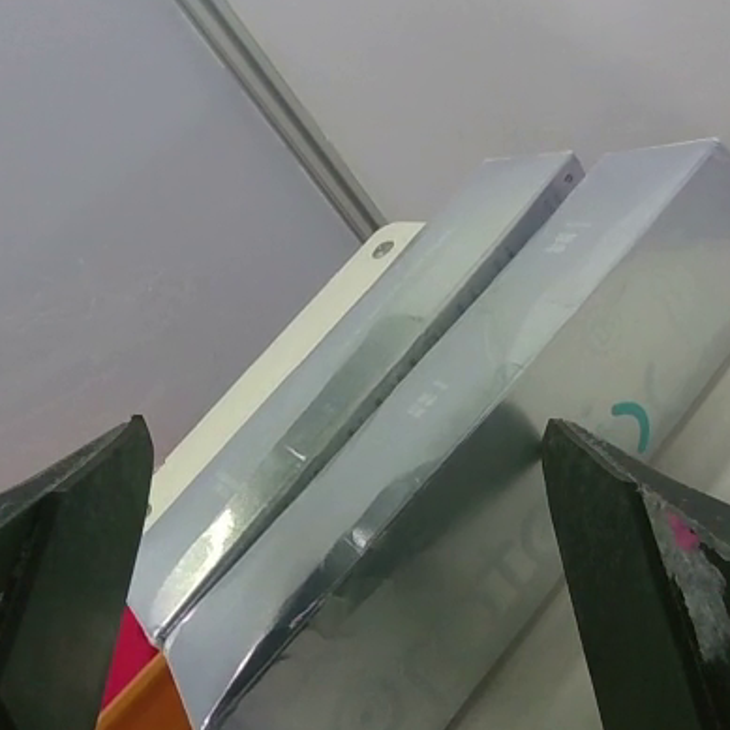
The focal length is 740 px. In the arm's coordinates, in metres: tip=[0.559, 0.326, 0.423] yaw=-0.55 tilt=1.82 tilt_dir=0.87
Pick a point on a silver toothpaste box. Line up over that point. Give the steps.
Silver toothpaste box: pixel (346, 637)
Where the gripper would land: (379, 478)
Offset right in the picture ≈ -0.014 m
Offset up in the picture ≈ -0.026 m
Picture right, in the arm's axes = (cos(yaw), sin(yaw)) = (cos(-0.55), sin(-0.55)) = (0.853, -0.523)
Picture up, in the arm's axes = (-sin(yaw), cos(yaw)) = (0.523, 0.853)
Move = offset right · picture right + offset up · picture up = -0.014 · (0.853, -0.523) + (-0.026) · (0.523, 0.853) = (-0.026, -0.015) m
Goal = tip + move = (0.559, 0.326) + (-0.026, -0.015) = (0.533, 0.311) m
Length of the move = √((-0.026)² + (-0.015)²) = 0.030 m
Lined up before the move (within 0.02 m)? 0.030 ≥ 0.02, so no
